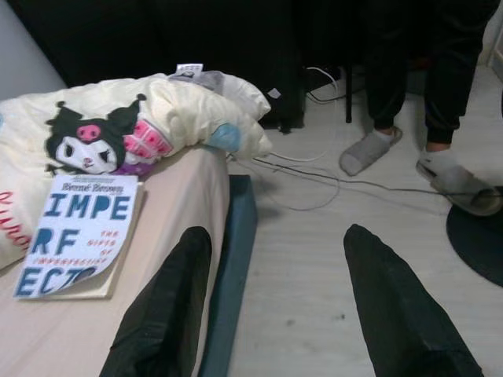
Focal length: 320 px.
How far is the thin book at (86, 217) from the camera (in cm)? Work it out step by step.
Real size ≈ 19.5 cm
Edge pixels: (61, 291), (102, 175)
Size in pixels = √((102 − 61)² + (291 − 175)²) = 123 px
Distance from the camera = focal length × real size ÷ size in pixels = 320 × 19.5 ÷ 123 = 50.7 cm
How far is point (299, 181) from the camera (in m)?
1.17
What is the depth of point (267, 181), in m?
1.19
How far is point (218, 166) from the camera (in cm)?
71.4
